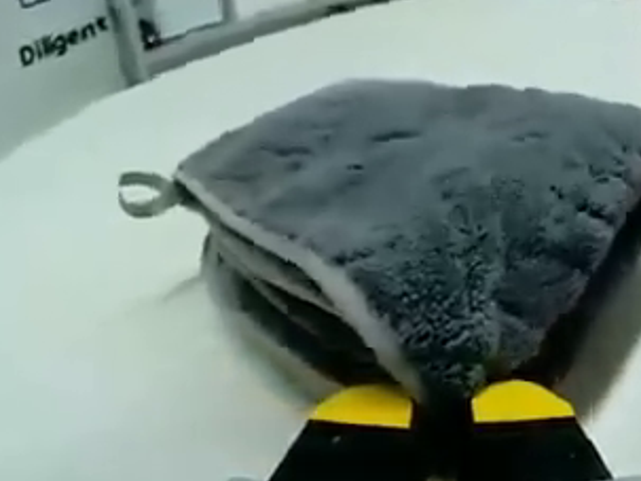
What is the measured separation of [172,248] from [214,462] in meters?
0.157

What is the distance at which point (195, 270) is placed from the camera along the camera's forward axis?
0.250 m

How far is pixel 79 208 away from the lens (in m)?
0.375

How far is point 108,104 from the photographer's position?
747mm

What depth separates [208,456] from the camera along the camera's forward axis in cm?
15.1

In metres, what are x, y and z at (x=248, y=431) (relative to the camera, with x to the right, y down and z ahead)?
(-0.030, 0.071, 0.156)

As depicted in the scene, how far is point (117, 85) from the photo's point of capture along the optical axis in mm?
2228

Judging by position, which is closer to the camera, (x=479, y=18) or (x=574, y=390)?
(x=574, y=390)

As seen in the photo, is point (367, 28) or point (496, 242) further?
point (367, 28)

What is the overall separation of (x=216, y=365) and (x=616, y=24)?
68.8 cm

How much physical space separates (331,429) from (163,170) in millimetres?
351

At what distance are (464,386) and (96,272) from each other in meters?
0.261

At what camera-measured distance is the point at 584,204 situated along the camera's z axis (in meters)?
0.123

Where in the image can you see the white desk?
(43, 390)

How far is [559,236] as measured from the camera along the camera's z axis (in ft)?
0.386

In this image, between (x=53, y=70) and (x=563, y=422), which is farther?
(x=53, y=70)

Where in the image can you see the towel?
[434,210]

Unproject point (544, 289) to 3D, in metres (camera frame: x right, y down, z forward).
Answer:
(0.059, 0.015, 0.110)

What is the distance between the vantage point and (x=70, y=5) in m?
1.899
